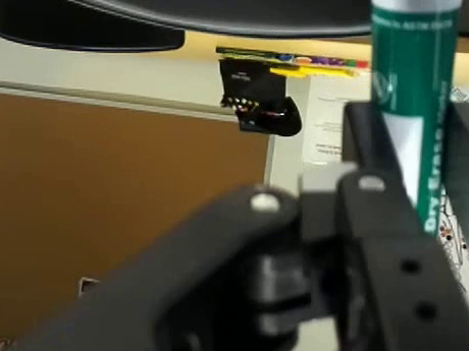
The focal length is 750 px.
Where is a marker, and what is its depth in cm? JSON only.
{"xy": [417, 56], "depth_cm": 15.2}
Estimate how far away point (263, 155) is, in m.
2.511
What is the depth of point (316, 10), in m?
0.806
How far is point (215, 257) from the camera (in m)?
0.105
